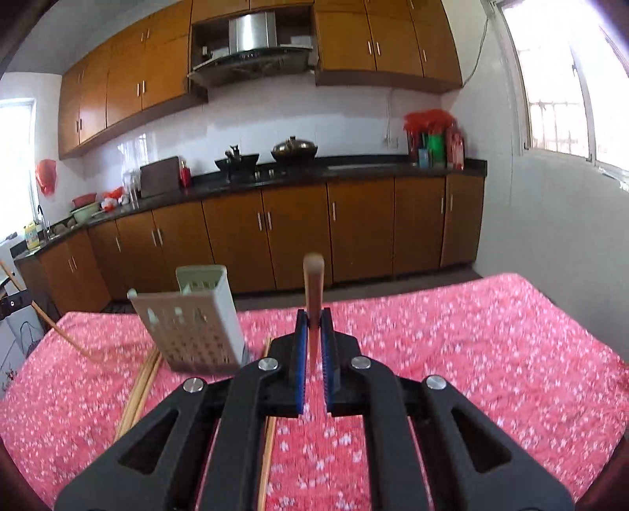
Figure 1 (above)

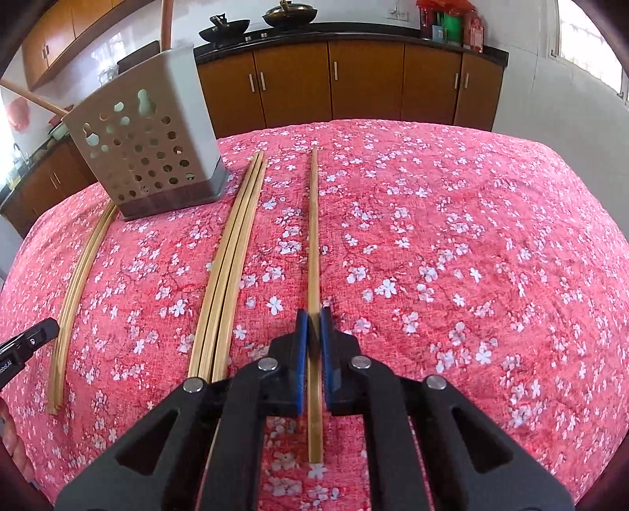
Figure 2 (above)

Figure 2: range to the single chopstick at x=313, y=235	16 centimeters.
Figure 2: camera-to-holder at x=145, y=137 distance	14 centimeters.
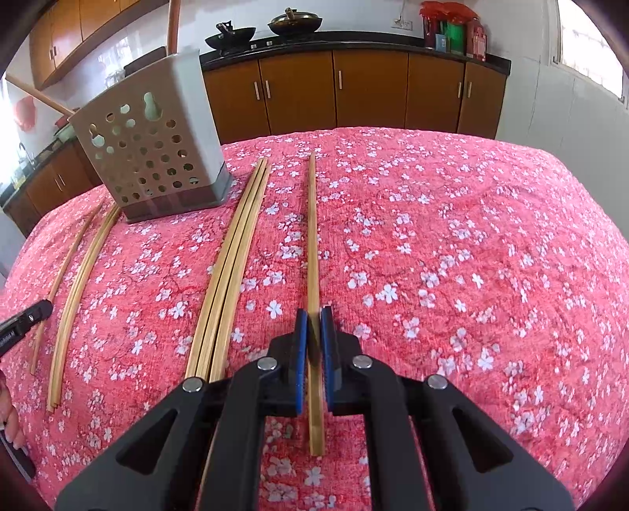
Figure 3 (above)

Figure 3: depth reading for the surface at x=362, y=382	7 centimeters.
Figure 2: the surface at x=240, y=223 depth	18 centimeters.
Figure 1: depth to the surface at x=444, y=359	29 centimeters.
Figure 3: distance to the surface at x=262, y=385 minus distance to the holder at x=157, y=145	-9 centimeters.
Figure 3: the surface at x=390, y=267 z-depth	15 centimeters.
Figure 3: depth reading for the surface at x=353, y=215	18 centimeters.
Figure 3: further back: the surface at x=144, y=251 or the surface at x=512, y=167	The surface at x=512, y=167.
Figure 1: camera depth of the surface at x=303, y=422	23 centimeters.
